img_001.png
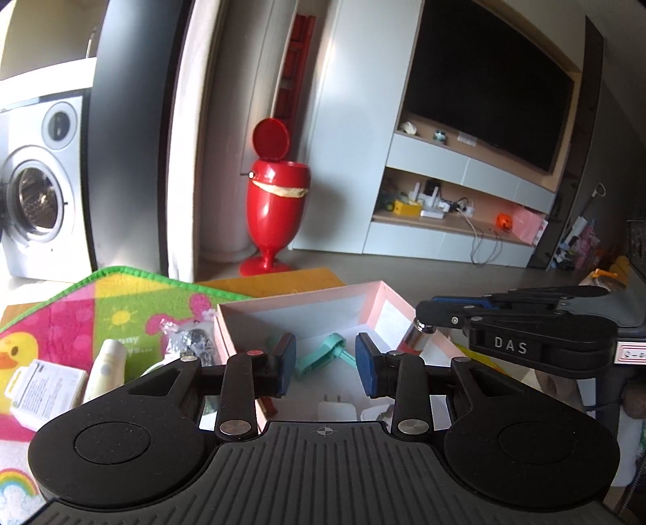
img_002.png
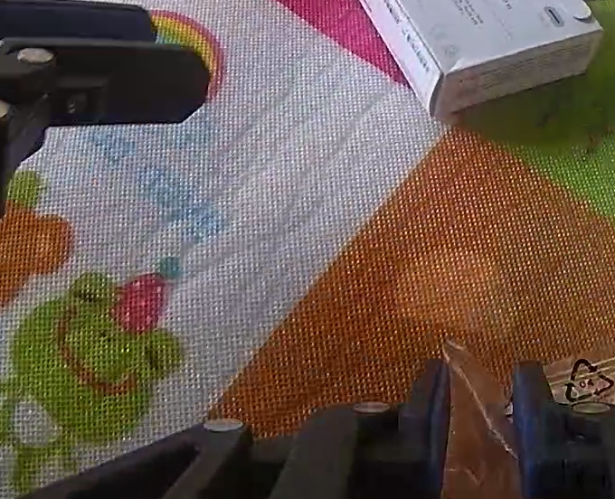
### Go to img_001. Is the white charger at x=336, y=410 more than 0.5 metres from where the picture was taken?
no

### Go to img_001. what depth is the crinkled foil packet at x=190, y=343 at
Roughly 0.267 metres from the viewpoint.

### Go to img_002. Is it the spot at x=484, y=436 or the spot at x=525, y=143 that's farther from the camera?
The spot at x=525, y=143 is the more distant one.

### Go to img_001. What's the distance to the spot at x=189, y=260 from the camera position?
1.161 metres.

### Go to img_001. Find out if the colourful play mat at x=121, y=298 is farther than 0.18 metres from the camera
yes

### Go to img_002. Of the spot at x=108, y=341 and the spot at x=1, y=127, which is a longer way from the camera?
The spot at x=108, y=341, by depth.

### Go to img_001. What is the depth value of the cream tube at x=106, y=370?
Depth: 0.205 metres.

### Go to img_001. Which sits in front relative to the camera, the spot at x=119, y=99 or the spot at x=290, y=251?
The spot at x=119, y=99, by the look of it.

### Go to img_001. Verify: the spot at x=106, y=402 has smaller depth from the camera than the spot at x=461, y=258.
yes

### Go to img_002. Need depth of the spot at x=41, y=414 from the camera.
About 0.179 metres from the camera.

